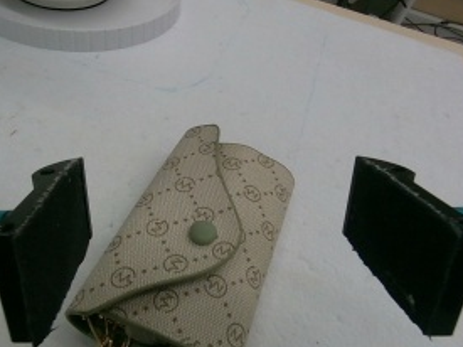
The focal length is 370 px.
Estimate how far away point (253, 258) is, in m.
0.145
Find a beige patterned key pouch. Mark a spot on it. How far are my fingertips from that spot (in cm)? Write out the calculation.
Where the fingertips would meet: at (216, 228), depth ≈ 11.2 cm
Beige patterned key pouch: at (165, 304), depth ≈ 12.4 cm
Forward = object depth − fingertip depth = 12.4 − 11.2 = 1.2 cm
Right of the fingertips ≈ -1.6 cm
Down from the fingertips ≈ 2.7 cm
Straight-line distance = √(forward² + right² + down²) = √(1.2² + (-1.6)² + 2.7²) = 3.4 cm
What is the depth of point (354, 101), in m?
0.263
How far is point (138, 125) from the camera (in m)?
0.214
